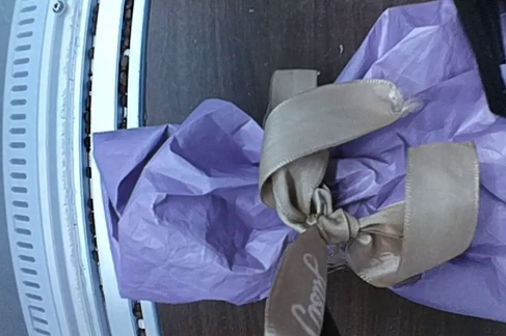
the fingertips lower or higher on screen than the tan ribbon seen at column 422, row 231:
Lower
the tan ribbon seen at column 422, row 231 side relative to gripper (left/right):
Right
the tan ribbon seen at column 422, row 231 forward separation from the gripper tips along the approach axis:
0.032 metres
